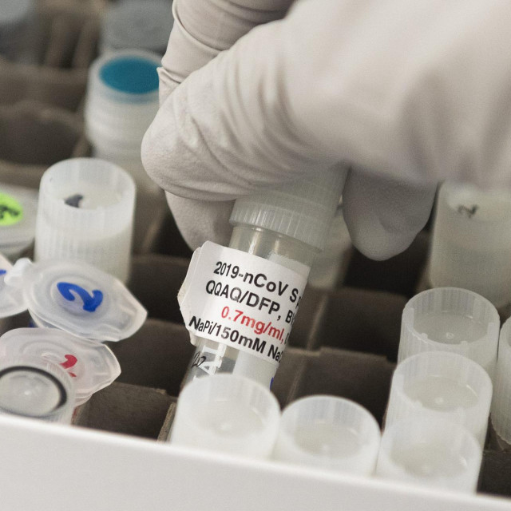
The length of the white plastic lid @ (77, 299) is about 0.018 metres.
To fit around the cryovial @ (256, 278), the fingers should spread 0.013 metres.
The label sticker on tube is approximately 0.013 metres in width.
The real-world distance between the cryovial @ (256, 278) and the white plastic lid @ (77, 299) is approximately 0.027 metres.
